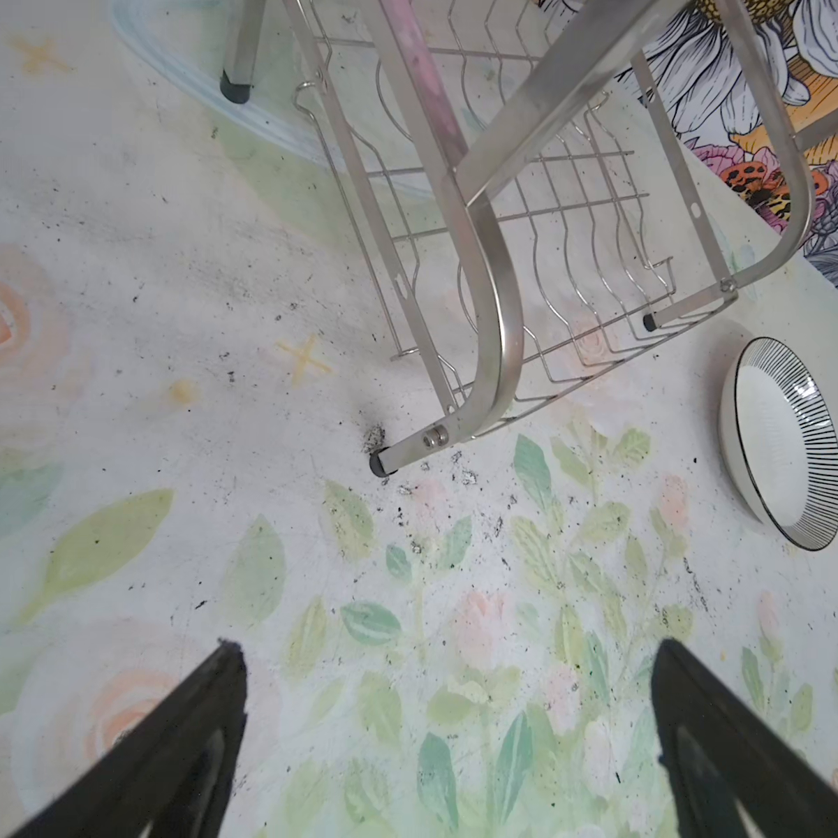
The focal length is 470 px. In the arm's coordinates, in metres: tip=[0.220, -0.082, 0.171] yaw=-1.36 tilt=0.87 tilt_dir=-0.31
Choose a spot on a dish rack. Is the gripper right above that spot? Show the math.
Dish rack: at (536, 266)
Spot straight below the gripper: (288, 592)
Gap right in the picture ≈ 0.177 m
Gap up in the picture ≈ 0.223 m
Picture right, in the arm's axes = (cos(yaw), sin(yaw)) = (cos(-1.36), sin(-1.36)) = (0.209, -0.978)
Picture up, in the arm's axes = (-sin(yaw), cos(yaw)) = (0.978, 0.209)
Move = gap right * picture right + gap up * picture up = 0.177 * (0.209, -0.978) + 0.223 * (0.978, 0.209) = (0.255, -0.126) m
Target = tip + move = (0.220, -0.082) + (0.255, -0.126) = (0.475, -0.208) m
Length of the move = sqrt(0.255^2 + (-0.126)^2) = 0.284 m
Lined up (within 0.02 m)? 0.284 >= 0.02, so no
